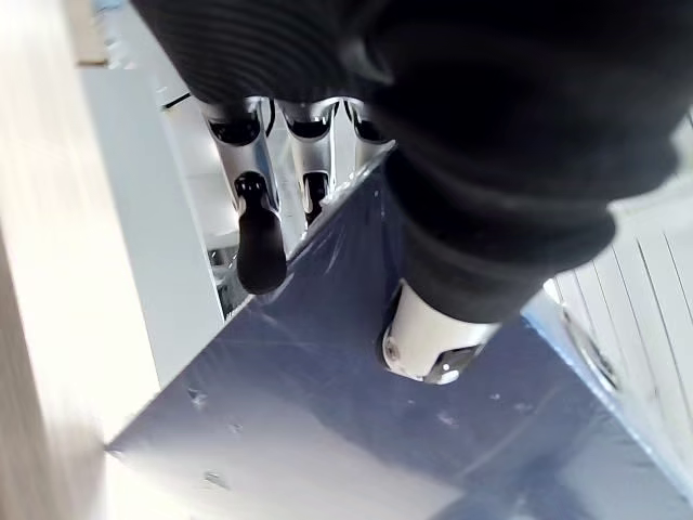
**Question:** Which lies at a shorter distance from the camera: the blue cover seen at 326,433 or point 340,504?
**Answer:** the blue cover seen at 326,433

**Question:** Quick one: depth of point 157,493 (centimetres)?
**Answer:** approximately 16.9 cm

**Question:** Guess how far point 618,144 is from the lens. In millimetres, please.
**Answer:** approximately 37 mm

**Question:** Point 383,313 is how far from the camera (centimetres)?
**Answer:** approximately 9.5 cm

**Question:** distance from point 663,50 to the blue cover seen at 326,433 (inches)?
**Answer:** approximately 5.6 in

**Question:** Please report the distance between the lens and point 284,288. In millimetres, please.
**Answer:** approximately 103 mm

